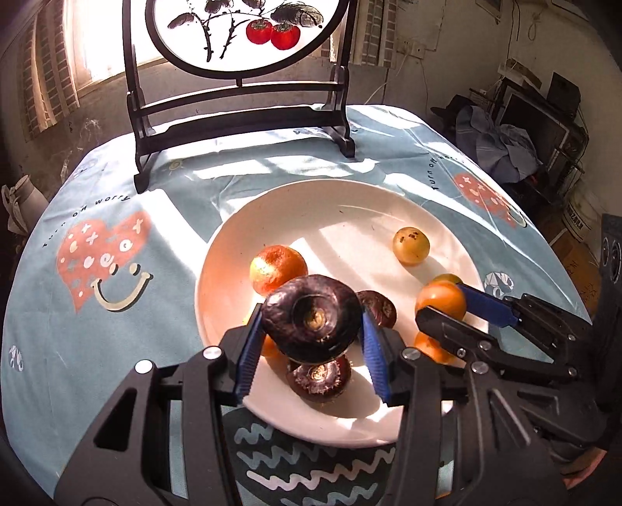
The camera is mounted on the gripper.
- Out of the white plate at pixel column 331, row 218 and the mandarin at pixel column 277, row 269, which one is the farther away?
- The white plate
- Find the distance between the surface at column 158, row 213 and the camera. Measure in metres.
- 0.248 m
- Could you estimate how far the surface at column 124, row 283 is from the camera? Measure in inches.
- 7.4 in
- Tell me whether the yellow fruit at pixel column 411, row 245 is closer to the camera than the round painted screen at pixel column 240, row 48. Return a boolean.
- True
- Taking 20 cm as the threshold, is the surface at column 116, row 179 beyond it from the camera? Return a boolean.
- True
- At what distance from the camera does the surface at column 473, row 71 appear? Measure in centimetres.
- 84.7 cm
